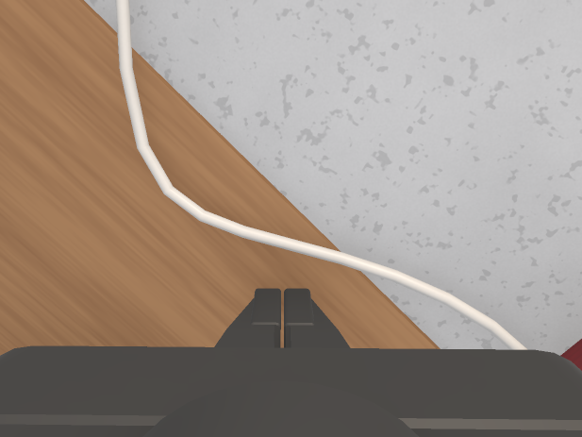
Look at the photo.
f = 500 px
Question: Checking: how far is the point at (32,176) from my camera right now (cm)? A rough figure will do.
Answer: Close to 17 centimeters.

Question: Between the point at (108,334) and the point at (280,215), which is nearer the lens?
Answer: The point at (280,215).

Question: Find the depth of the point at (566,187). I need it in cm. A rough figure will do.
Answer: That's 15 centimeters.

Question: Camera distance of the point at (18,312) (cm)? A rough figure will do.
Answer: Its depth is about 19 centimeters.

